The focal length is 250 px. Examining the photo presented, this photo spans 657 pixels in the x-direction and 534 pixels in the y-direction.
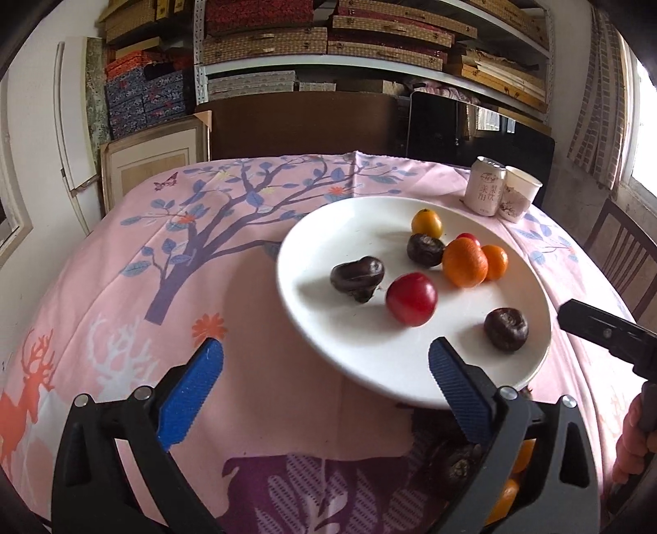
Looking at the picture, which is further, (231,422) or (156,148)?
(156,148)

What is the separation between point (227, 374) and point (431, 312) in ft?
0.50

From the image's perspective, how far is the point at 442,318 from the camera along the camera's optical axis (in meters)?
0.19

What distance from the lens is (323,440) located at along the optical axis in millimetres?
128

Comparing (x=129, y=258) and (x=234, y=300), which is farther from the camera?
(x=129, y=258)

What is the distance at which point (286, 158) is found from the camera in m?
0.49

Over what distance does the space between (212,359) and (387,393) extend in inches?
3.42

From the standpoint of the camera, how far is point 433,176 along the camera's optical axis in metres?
0.46

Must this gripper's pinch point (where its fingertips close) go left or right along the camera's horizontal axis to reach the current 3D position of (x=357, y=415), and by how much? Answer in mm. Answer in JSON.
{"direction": "right", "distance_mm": 20}

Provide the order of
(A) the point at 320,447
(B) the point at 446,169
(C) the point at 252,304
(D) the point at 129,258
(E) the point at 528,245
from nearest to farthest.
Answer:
1. (A) the point at 320,447
2. (C) the point at 252,304
3. (D) the point at 129,258
4. (E) the point at 528,245
5. (B) the point at 446,169

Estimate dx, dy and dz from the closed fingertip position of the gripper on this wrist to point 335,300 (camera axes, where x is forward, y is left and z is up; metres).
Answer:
(0.072, -0.008, 0.010)

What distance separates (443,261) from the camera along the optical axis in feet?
0.70

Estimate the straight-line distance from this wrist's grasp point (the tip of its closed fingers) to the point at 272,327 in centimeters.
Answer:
7.2

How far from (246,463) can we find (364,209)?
27.1cm

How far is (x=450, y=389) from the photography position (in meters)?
0.08

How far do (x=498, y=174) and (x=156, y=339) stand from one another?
1.579ft

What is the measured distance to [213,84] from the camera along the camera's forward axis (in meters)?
0.82

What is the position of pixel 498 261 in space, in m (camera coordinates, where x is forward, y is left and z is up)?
(0.210, -0.173, 0.009)

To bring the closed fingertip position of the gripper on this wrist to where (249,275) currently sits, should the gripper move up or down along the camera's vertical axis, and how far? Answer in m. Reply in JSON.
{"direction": "up", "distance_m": 0.030}

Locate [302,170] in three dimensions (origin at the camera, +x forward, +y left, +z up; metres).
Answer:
(0.432, 0.042, 0.180)

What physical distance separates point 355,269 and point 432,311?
0.07 meters

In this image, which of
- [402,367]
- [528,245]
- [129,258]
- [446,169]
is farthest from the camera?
[446,169]

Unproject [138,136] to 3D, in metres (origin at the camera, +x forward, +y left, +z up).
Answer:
(0.816, 0.878, 0.629)

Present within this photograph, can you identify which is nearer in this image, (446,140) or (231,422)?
(231,422)

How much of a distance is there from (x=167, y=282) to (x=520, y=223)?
527mm

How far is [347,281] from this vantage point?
18.3 centimetres

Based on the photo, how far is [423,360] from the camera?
0.529 ft
